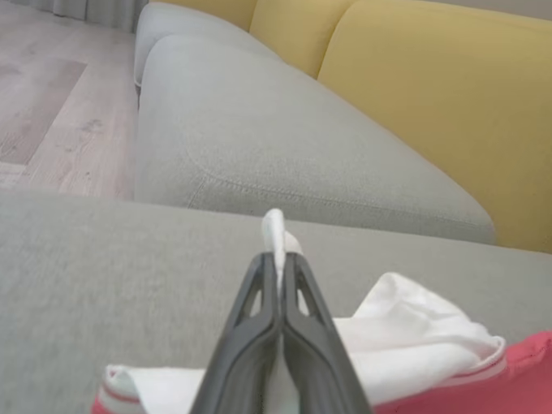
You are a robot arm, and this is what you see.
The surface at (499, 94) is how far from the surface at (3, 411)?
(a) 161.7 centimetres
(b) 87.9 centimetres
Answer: (b) 87.9 centimetres
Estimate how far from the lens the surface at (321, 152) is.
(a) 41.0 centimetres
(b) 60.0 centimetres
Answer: (b) 60.0 centimetres
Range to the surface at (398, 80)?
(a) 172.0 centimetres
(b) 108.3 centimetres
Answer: (b) 108.3 centimetres
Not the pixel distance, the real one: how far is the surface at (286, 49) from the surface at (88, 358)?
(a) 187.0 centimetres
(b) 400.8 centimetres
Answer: (a) 187.0 centimetres
